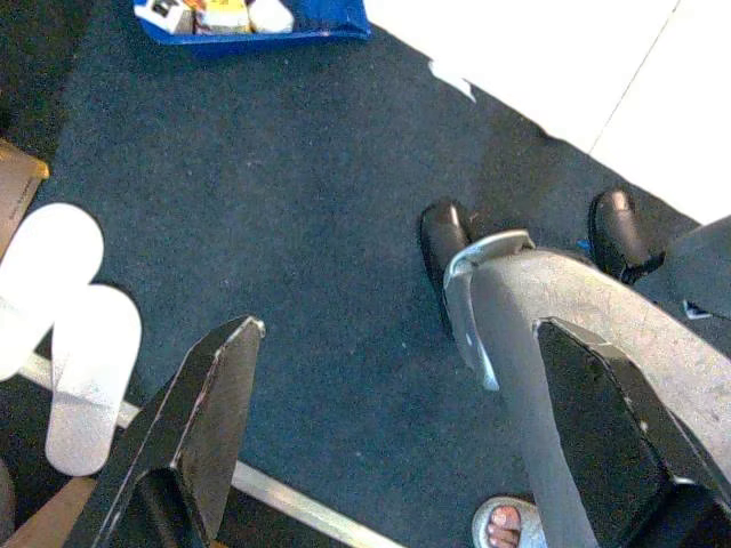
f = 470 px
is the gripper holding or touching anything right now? no, it looks empty
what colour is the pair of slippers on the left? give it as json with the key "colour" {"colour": "white"}
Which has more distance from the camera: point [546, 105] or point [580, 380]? Farther: point [546, 105]
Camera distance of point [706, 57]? Somewhere near 26.1 inches.
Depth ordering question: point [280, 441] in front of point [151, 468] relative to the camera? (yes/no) No.
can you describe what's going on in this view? the camera is looking down at a dark carpeted floor between two gripper jaws. someone in grey trousers and black shoes stands on the right, and a bare-toed foot in a slipper shows at the bottom. there's a pair of slippers on the left and a blue container with some items in it at the top.
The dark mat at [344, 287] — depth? That's 25.3 inches.
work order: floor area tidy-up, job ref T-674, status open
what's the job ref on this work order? T-674
